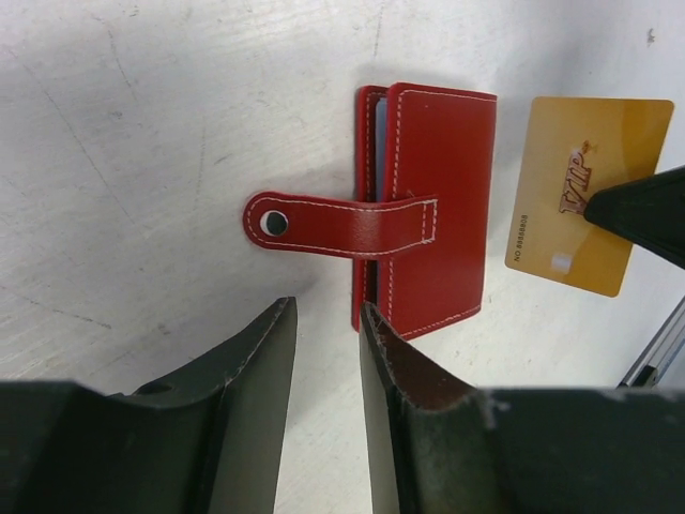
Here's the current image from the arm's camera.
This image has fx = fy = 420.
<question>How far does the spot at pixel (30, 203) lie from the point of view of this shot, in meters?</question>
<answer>Looks like 0.110 meters.</answer>
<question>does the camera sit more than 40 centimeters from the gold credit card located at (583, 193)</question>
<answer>no</answer>
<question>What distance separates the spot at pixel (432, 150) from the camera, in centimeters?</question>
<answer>Roughly 16.5 centimeters from the viewpoint.</answer>
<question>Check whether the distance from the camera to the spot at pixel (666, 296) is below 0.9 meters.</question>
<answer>yes</answer>
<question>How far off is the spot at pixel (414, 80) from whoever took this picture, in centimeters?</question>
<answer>Its depth is about 18.0 centimeters.</answer>
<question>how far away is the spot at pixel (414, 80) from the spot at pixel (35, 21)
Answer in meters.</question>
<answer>I'd say 0.133 meters.</answer>
